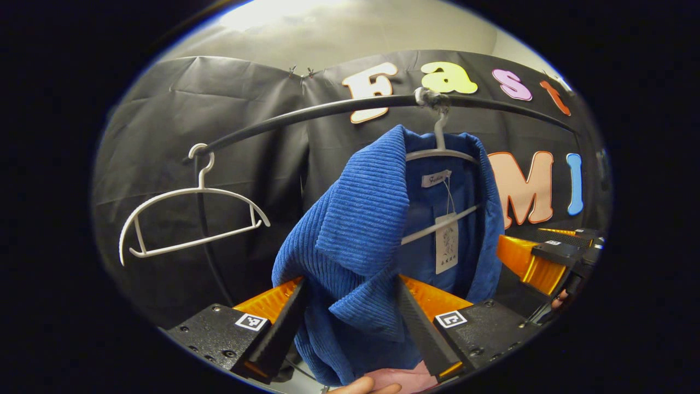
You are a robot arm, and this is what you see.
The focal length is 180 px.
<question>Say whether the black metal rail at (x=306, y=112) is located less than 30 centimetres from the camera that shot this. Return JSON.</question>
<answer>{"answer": true}</answer>
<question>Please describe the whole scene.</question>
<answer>A blue ribbed garment with a paper tag hangs on a white hanger from a dark rail, with an empty hanger to its left. Black and orange gripper jaws reach in from below, and some fingers show at the bottom edge. Behind everything is a black backdrop decorated with colorful letters.</answer>
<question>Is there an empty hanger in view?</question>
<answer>Yes, an empty white hanger hangs on the left.</answer>
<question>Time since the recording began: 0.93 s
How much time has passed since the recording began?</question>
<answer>0.93 s</answer>
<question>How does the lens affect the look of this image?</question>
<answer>It gives a wide, curved fisheye view with dark areas around the edges.</answer>
